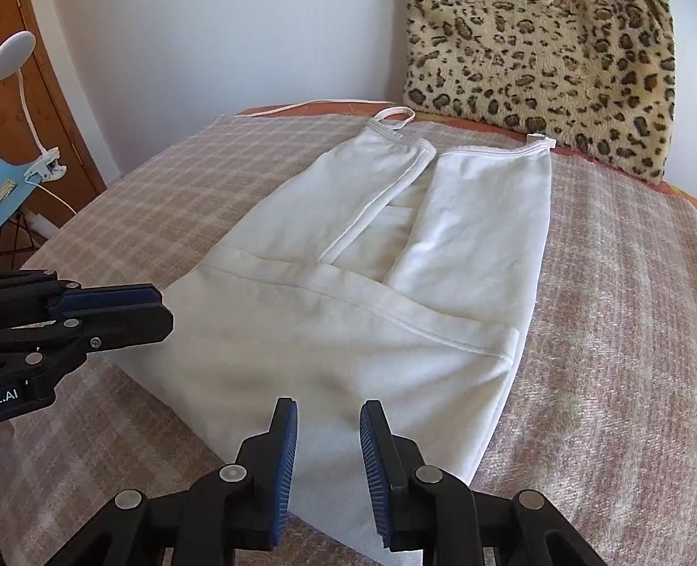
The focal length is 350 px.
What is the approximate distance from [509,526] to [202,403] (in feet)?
0.428

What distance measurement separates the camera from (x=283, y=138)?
40.6cm

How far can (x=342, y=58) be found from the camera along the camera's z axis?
1.749 ft

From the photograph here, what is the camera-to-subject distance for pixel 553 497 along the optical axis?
0.101 metres

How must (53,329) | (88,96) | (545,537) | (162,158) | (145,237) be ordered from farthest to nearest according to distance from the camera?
(88,96) > (162,158) > (145,237) > (53,329) > (545,537)

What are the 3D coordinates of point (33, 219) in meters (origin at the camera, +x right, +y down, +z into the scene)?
(-0.797, -0.194, 0.605)

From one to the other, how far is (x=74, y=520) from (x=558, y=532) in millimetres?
208

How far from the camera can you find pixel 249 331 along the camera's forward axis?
0.167m

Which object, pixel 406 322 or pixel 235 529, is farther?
pixel 406 322

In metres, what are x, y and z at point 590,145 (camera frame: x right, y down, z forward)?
(0.284, -0.168, 0.309)

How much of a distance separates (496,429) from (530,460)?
0.84 inches

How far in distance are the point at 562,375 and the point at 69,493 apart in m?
0.267

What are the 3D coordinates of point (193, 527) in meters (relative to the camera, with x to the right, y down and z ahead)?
(-0.031, 0.049, 0.052)

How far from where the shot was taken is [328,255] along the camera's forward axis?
205mm

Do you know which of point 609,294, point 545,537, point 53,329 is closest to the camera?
point 545,537

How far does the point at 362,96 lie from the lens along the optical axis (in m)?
0.572

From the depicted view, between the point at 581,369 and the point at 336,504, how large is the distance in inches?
5.16

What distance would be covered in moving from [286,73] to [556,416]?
72.0 cm

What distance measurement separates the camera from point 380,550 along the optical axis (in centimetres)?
9.5

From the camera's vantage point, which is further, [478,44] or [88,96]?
[88,96]

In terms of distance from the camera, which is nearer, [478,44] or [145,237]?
[145,237]

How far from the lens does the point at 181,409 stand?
0.139 m

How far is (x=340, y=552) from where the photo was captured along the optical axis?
100 millimetres
